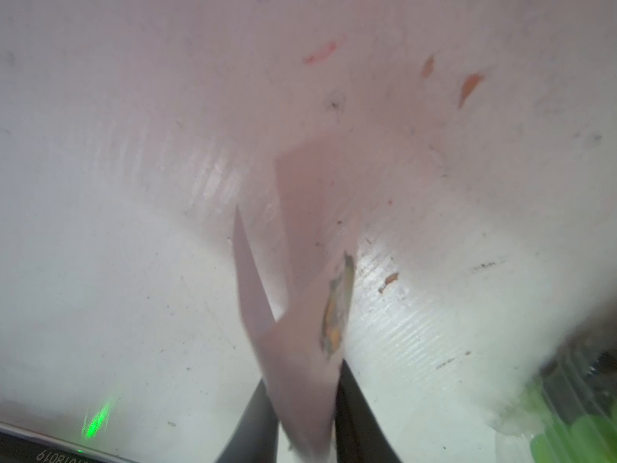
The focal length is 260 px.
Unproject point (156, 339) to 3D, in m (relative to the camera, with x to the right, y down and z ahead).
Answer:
(-0.072, 0.048, 0.122)

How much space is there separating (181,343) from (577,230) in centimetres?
16.0

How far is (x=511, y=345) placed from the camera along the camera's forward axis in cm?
11.1

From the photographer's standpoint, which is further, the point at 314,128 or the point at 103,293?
the point at 103,293

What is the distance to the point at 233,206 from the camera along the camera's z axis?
8.6cm

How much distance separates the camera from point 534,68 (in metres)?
0.06

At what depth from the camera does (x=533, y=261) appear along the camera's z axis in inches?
3.57

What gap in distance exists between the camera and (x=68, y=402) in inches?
6.21

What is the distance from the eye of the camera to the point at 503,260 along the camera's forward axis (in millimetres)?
91

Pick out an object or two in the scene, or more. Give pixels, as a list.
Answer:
- white sticker sheet (295, 360)

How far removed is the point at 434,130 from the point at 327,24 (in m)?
0.04

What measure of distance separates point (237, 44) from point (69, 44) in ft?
0.14

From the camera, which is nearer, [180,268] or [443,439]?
[180,268]

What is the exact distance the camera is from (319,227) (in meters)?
0.09

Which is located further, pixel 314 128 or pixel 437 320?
pixel 437 320

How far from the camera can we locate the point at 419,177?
0.08 metres

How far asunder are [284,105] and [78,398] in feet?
0.65

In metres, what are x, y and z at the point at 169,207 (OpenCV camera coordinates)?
(-0.047, -0.008, 0.087)
